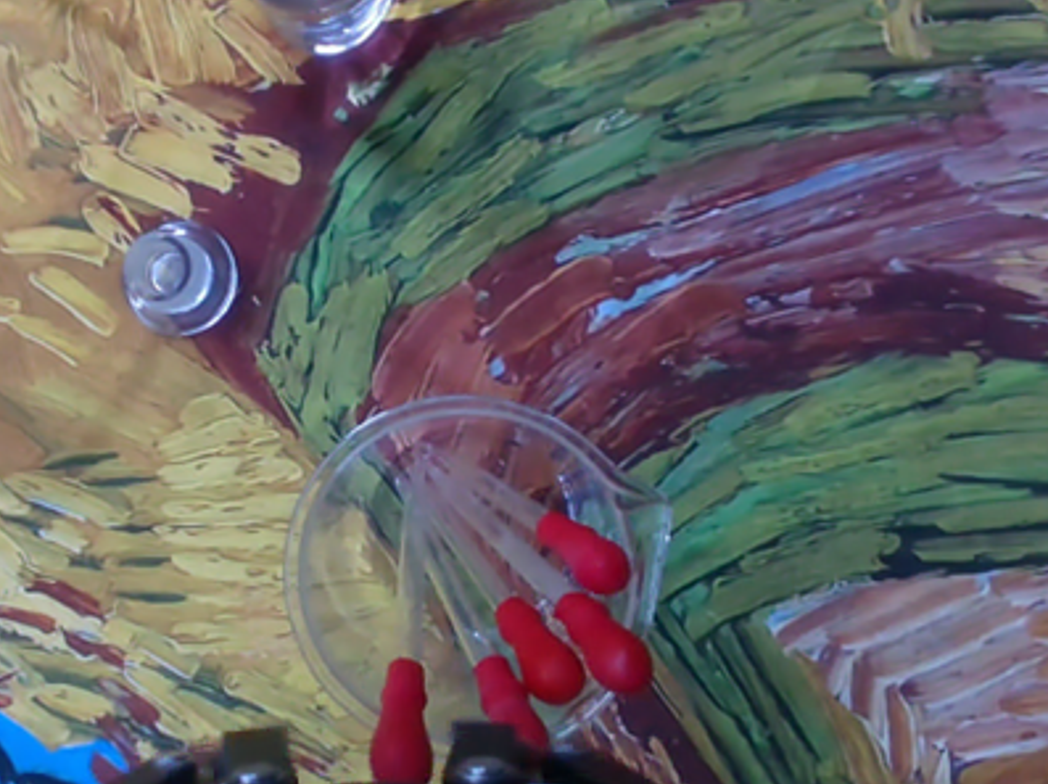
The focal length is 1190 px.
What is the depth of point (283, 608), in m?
0.39
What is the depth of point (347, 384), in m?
0.39
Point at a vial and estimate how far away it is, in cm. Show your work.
Position in the image: (180, 262)
Opposite edges: (125, 278), (236, 278)
Size in pixels = 236 - 125 = 111 px
True size ≈ 3.6 cm
Depth = focal length * true size / size in pixels = 1190 * 3.6 / 111 = 38.6 cm
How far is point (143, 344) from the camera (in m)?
0.39
